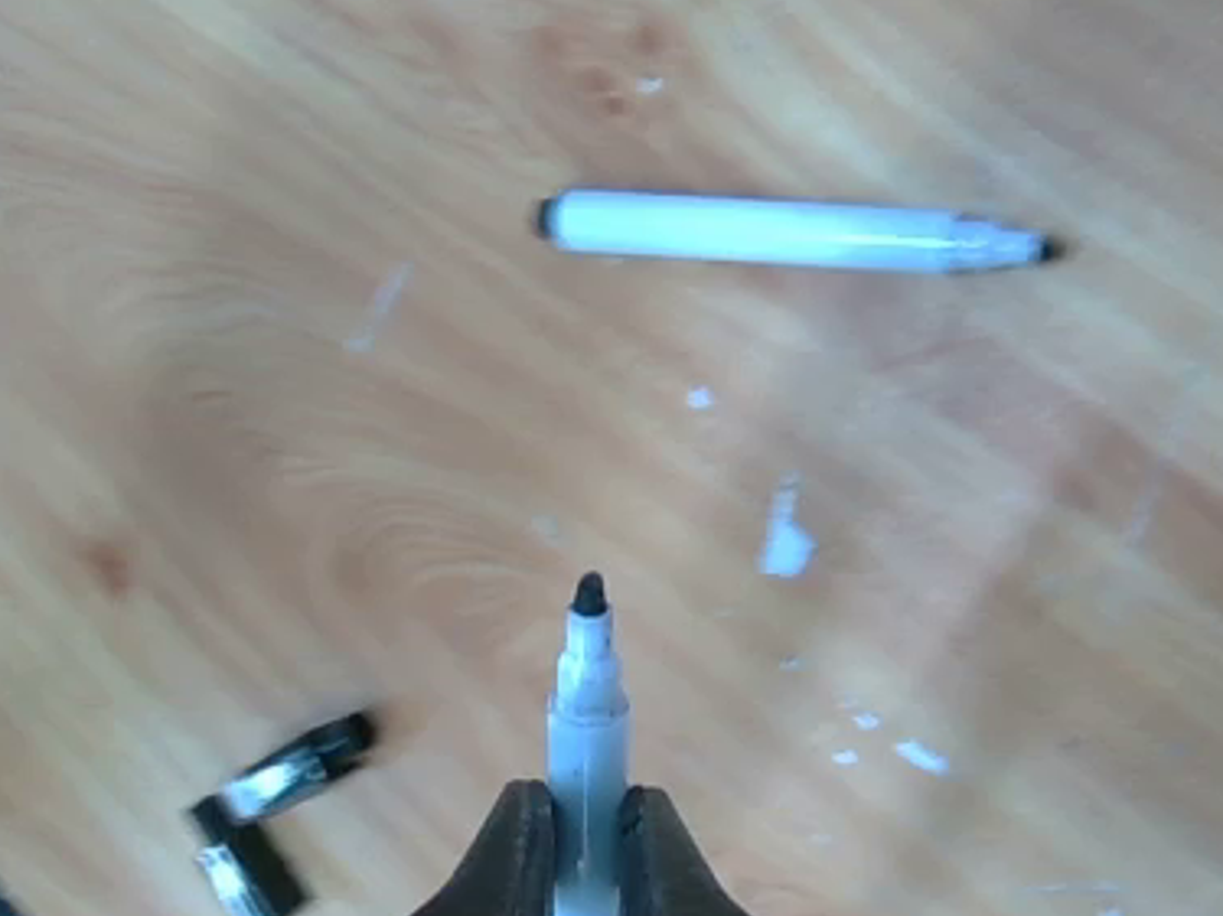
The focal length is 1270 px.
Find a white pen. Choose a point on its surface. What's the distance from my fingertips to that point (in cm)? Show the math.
Where the fingertips would meet: pixel (546, 811), depth ≈ 14.9 cm
White pen: pixel (585, 220), depth ≈ 20.9 cm
Ahead = object depth - fingertip depth = 20.9 - 14.9 = 6.0 cm
Right of the fingertips ≈ 0.4 cm
Down from the fingertips ≈ -8.9 cm
Total distance = sqrt(ahead^2 + right^2 + down^2) = sqrt(6.0^2 + 0.4^2 + (-8.9)^2) = 10.7 cm
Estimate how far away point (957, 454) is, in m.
0.195
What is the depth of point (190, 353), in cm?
27.4
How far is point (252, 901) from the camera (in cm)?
28.5
